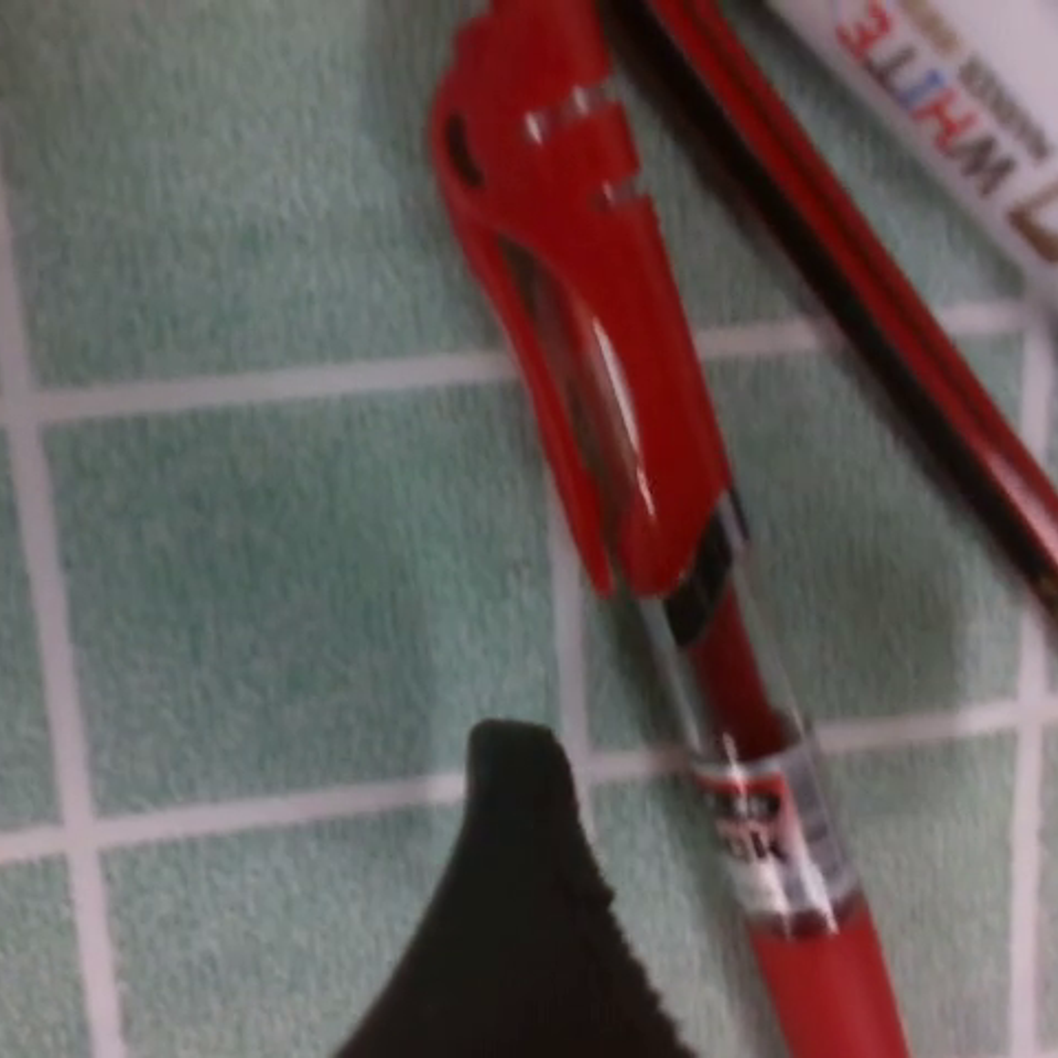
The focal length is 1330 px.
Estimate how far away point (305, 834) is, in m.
0.126
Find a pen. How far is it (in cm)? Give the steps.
Position in the image: (556, 225)
Endpoints: (584, 563), (742, 515)
Span in pixels = √((742 − 584)² + (563 − 515)²) = 165 px
Real span ≈ 1.4 cm
Distance = focal length × real span ÷ span in pixels = 1330 × 1.4 ÷ 165 = 11.3 cm
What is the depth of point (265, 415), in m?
0.118
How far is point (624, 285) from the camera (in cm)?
11.1
